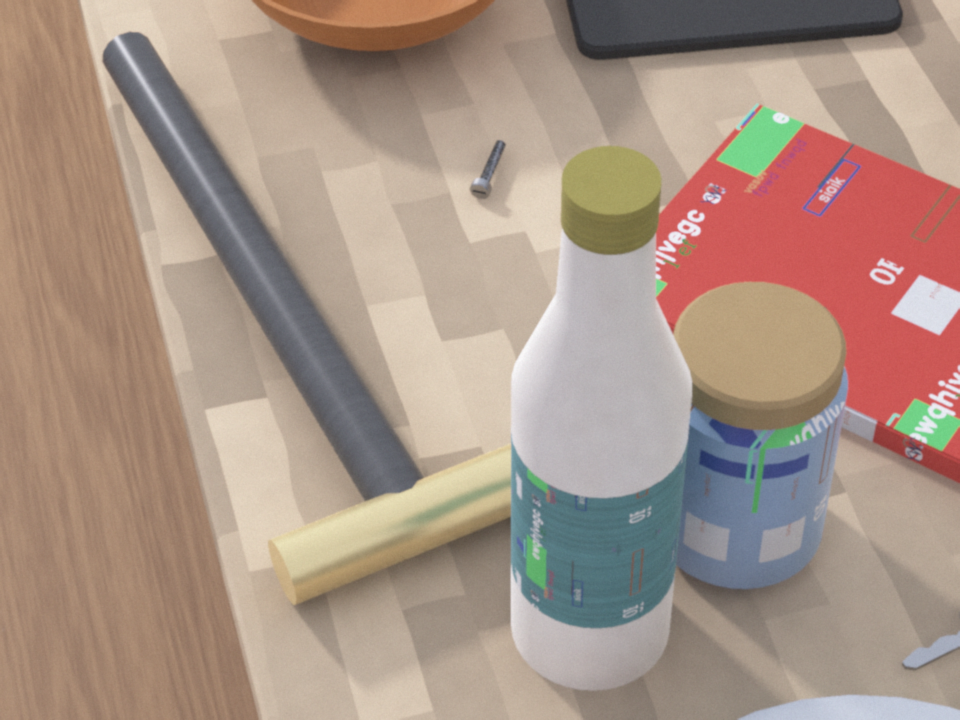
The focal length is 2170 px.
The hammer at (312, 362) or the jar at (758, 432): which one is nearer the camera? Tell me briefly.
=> Going with the jar.
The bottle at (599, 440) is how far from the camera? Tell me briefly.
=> The camera is 69.9cm from the bottle at (599, 440).
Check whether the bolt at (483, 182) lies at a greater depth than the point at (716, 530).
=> Yes.
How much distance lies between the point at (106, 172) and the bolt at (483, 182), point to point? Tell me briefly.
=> Roughly 110.8cm in a straight line.
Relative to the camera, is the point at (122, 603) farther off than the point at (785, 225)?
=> Yes.
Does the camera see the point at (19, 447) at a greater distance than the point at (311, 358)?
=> Yes.
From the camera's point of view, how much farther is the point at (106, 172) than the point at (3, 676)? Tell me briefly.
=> 37.0cm behind.
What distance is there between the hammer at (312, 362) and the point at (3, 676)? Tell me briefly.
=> About 85.7cm.
